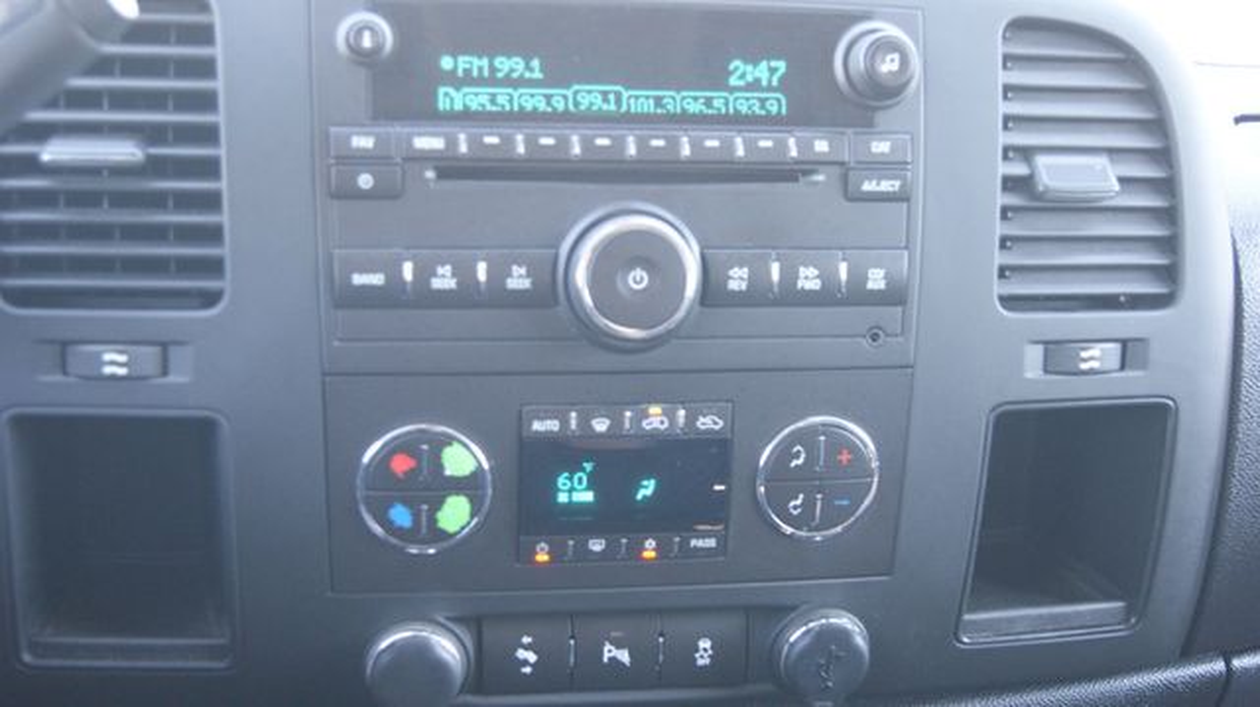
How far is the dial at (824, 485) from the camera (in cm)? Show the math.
Endpoints: (755, 477), (880, 477)
Physical size ~ 4.3 cm
Apparent size = 880 - 755 = 125 px
Focal length ~ 1500 px
Distance from the camera = focal length * physical size / apparent size = 1500 * 4.3 / 125 = 51.6 cm
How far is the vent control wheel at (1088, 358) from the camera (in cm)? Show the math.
Endpoints: (1042, 359), (1125, 357)
Physical size ~ 2.9 cm
Apparent size = sqrt((1125 - 1042)**2 + (359 - 357)**2) = 83 px
Distance from the camera = focal length * physical size / apparent size = 1500 * 2.9 / 83 = 52.4 cm
